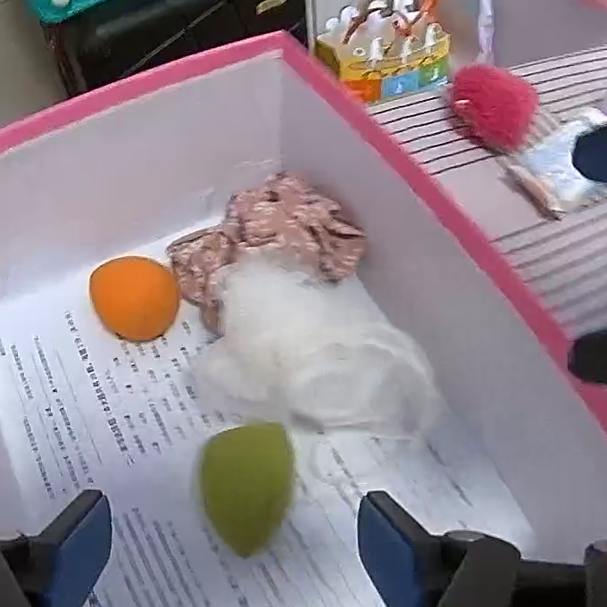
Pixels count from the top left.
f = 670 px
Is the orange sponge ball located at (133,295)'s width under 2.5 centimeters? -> no
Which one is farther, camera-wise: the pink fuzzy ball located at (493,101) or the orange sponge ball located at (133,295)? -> The pink fuzzy ball, it's more distant.
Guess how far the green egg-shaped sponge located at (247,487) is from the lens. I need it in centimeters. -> Roughly 26.0 centimeters.
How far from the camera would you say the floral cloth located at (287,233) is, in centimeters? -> Its depth is about 29.6 centimeters.
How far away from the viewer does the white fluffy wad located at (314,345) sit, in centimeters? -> About 26.3 centimeters from the camera.
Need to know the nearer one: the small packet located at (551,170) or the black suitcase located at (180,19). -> The small packet is closest.
